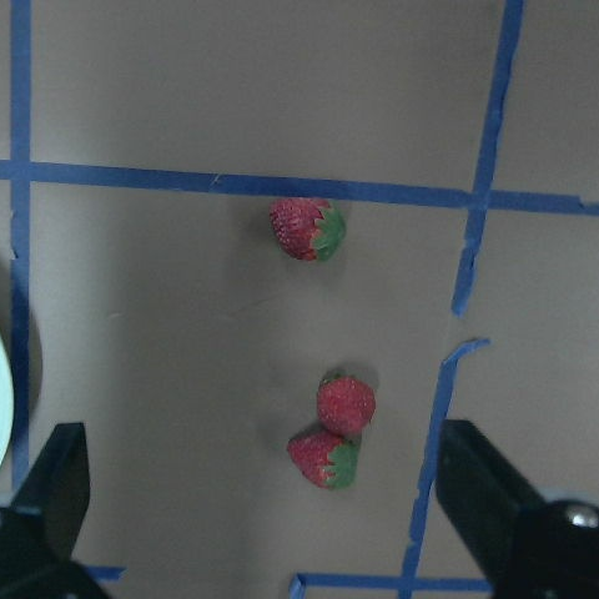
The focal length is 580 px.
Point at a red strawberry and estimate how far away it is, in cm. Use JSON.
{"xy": [310, 227], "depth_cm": 27.4}
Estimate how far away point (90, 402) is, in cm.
32.6
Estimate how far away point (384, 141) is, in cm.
29.4
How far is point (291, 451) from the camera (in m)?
0.330
